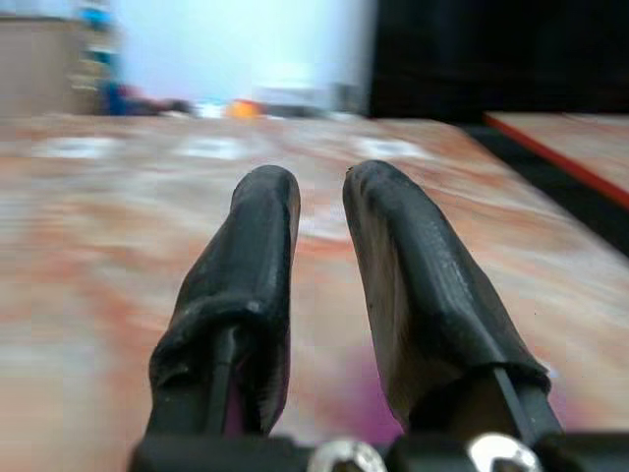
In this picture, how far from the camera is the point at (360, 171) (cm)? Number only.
9.4

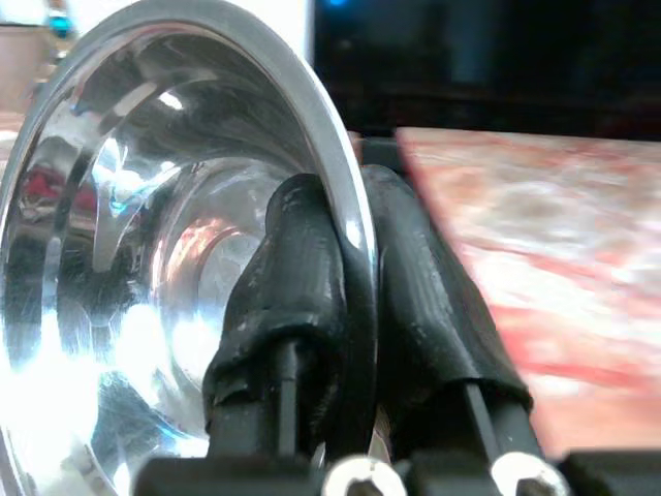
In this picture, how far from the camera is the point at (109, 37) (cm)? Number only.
10.3

